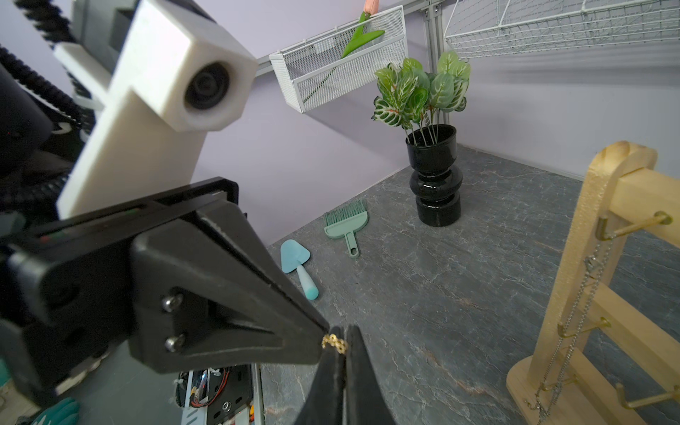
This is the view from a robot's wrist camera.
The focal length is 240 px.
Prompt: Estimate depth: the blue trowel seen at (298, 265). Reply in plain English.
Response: I'd say 21.4 inches.

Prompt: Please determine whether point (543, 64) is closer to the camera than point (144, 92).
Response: Nope

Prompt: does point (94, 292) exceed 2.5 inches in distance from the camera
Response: Yep

